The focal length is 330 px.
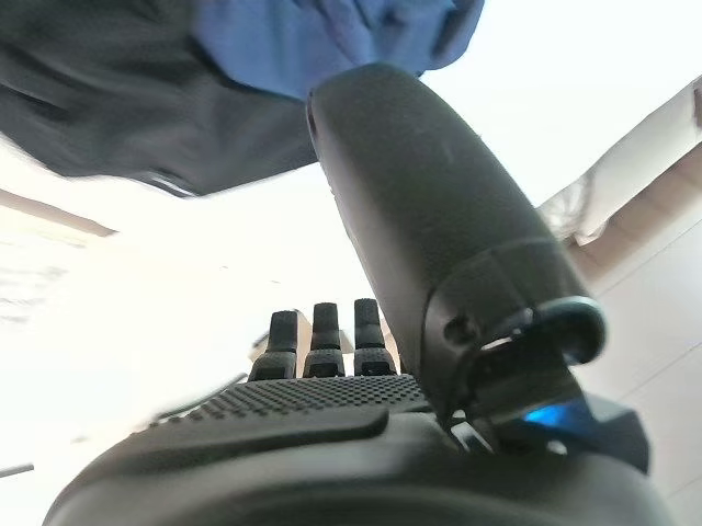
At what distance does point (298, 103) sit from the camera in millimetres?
337

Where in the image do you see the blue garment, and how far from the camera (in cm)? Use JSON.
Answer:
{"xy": [329, 45], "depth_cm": 29.6}

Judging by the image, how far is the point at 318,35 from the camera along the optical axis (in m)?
0.287

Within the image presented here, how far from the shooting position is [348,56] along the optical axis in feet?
1.010
